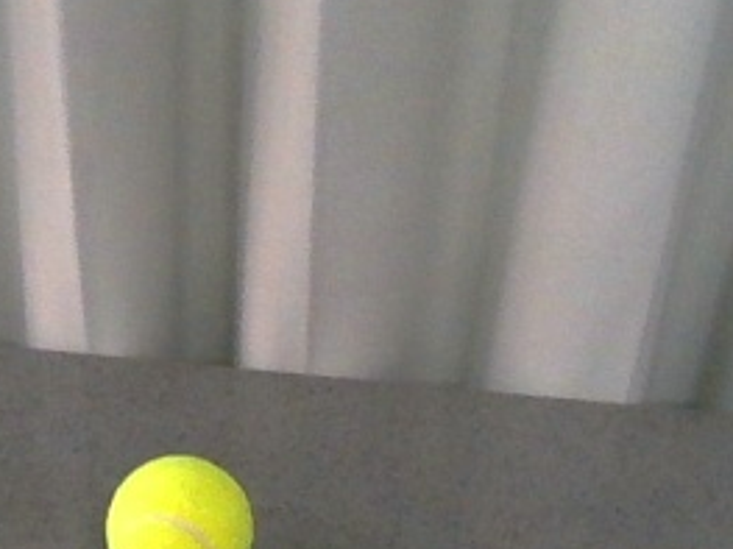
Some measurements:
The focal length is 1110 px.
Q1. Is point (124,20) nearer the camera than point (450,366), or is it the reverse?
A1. point (124,20)

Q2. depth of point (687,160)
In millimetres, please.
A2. 651 mm

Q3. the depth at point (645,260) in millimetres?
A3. 679 mm

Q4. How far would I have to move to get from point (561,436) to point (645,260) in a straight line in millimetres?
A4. 113 mm

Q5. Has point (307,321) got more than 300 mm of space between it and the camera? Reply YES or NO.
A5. YES

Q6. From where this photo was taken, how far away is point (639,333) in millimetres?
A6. 702 mm

